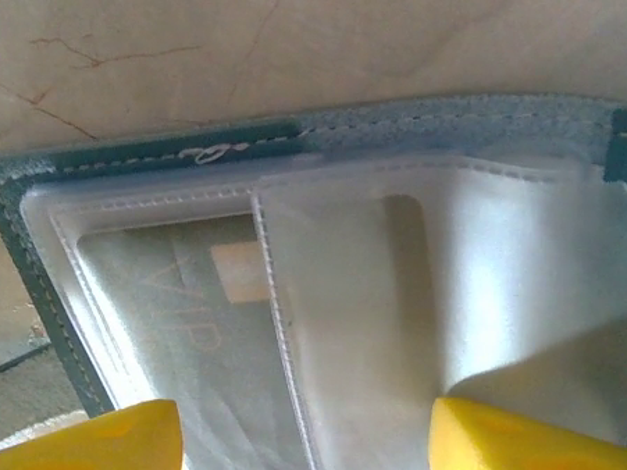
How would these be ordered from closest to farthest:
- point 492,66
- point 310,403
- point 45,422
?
1. point 492,66
2. point 310,403
3. point 45,422

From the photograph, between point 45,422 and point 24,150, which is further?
point 45,422

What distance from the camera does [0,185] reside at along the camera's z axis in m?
0.09

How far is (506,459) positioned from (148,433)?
1.92 inches

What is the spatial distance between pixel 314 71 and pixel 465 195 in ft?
0.09

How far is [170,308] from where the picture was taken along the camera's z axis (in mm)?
94

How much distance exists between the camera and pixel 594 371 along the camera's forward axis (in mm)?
86

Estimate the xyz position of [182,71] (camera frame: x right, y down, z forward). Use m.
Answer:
(-0.019, -0.024, 0.080)

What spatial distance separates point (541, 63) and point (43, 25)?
0.07m

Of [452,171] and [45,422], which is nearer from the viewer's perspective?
[452,171]

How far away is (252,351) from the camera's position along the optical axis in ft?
0.32

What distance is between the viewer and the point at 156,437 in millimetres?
81

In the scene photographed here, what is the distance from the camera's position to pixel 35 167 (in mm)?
91

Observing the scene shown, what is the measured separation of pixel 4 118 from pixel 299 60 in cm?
5.1

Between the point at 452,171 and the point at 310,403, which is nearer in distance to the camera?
the point at 452,171

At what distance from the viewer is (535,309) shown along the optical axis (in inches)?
3.23

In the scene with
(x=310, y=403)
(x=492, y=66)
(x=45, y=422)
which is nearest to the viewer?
(x=492, y=66)

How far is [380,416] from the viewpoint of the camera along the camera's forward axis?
9.9 centimetres

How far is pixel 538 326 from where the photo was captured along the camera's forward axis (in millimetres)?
83

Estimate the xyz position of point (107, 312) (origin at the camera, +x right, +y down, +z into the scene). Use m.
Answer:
(-0.037, 0.014, 0.097)

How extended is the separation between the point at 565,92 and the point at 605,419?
0.05 m

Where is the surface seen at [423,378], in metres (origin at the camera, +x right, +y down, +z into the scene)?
(0.018, 0.024, 0.093)

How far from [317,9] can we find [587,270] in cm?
5.2
